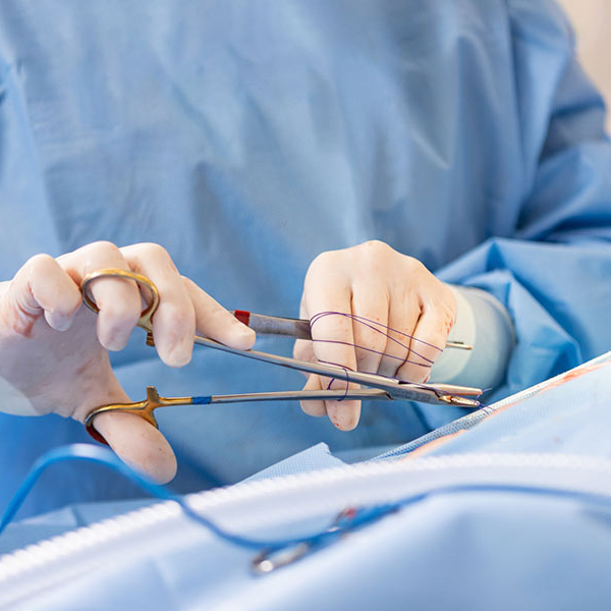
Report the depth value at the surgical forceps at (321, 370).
50.1 centimeters
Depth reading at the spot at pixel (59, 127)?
62.1 centimeters
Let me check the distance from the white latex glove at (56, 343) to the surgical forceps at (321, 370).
12.5 centimeters
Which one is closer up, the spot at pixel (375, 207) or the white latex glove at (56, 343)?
the white latex glove at (56, 343)
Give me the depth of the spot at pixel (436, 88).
70.4 centimeters
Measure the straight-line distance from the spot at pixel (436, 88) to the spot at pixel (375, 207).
9.5 centimeters
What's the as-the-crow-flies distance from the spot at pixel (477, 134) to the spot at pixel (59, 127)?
27.3 centimeters
